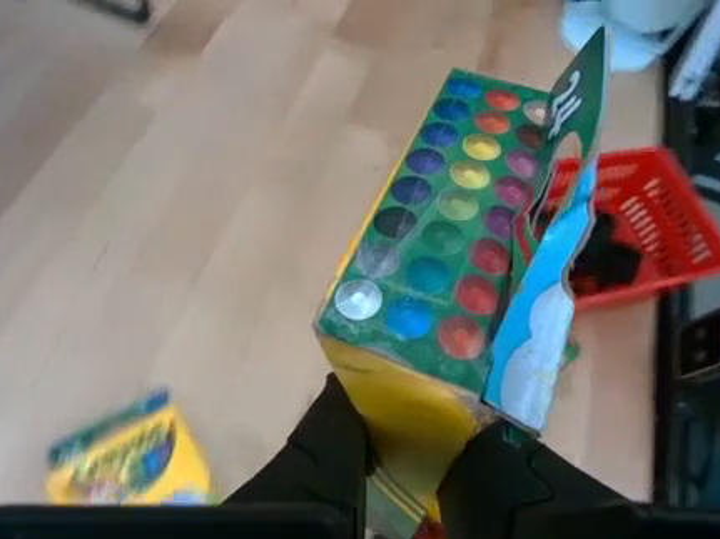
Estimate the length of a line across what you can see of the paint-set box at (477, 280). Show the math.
Physical size ≈ 3.5 cm
Edge pixels: (348, 252), (571, 302)
Size in the image = √((571 - 348)² + (302 - 252)²) = 229 px
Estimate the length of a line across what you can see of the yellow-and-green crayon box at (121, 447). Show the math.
Physical size ≈ 8.0 cm
Edge pixels: (52, 447), (197, 447)
Size in the image = 197 - 52 = 145 px
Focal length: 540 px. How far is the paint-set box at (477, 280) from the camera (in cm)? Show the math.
Distance = focal length · physical size / size in the image = 540 · 3.5 / 229 = 8.3 cm
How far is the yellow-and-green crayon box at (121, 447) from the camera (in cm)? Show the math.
Distance = focal length · physical size / size in the image = 540 · 8.0 / 145 = 29.8 cm
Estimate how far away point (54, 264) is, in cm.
35.2
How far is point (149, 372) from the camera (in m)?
0.330
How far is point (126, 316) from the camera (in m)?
0.344
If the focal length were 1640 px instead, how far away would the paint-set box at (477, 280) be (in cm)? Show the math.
Distance = focal length · physical size / size in the image = 1640 · 3.5 / 229 = 25.1 cm
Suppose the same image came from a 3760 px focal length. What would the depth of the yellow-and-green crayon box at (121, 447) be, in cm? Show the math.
Distance = focal length · physical size / size in the image = 3760 · 8.0 / 145 = 207.4 cm
